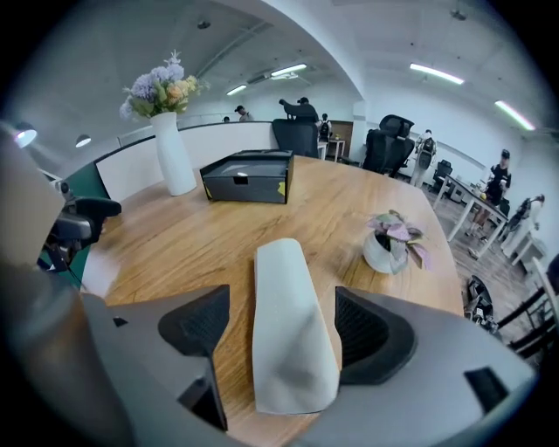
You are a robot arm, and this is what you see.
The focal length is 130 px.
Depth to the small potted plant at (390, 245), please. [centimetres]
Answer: 11.5
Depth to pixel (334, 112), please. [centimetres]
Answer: 347.2
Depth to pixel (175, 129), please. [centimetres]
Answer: 26.0
